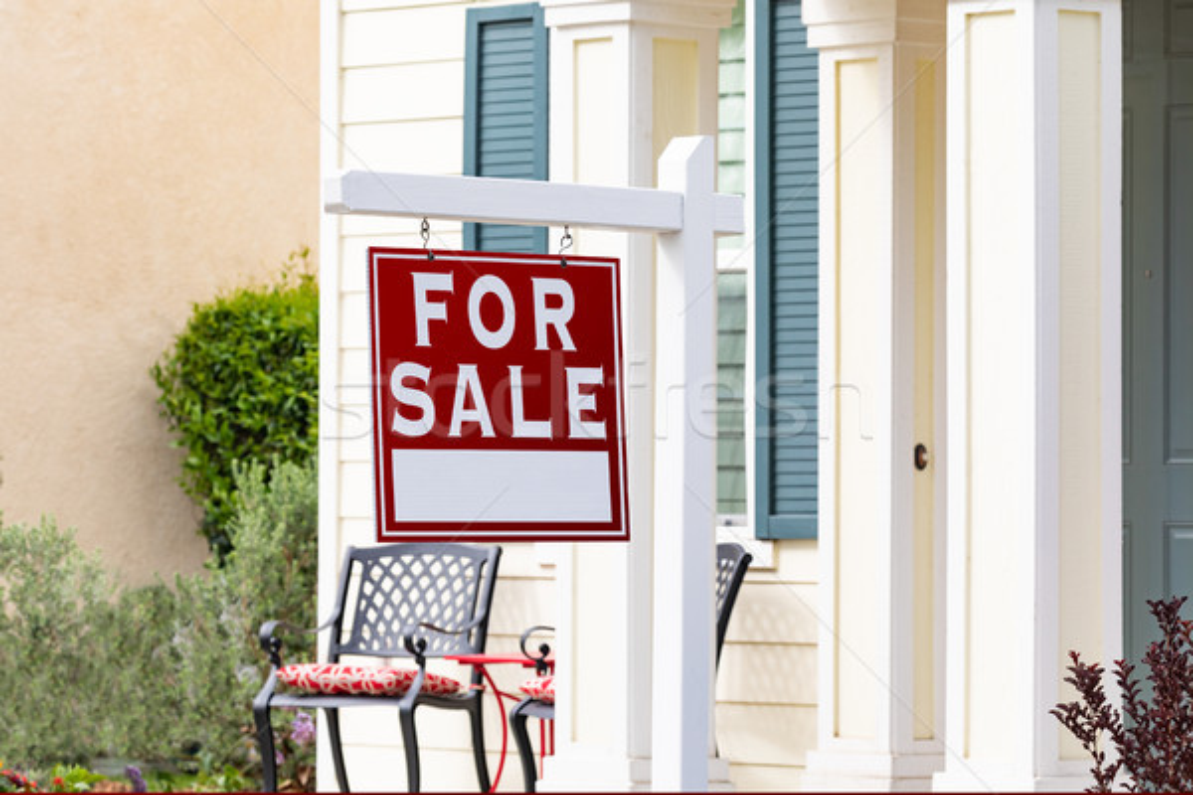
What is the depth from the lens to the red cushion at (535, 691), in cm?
1146.9
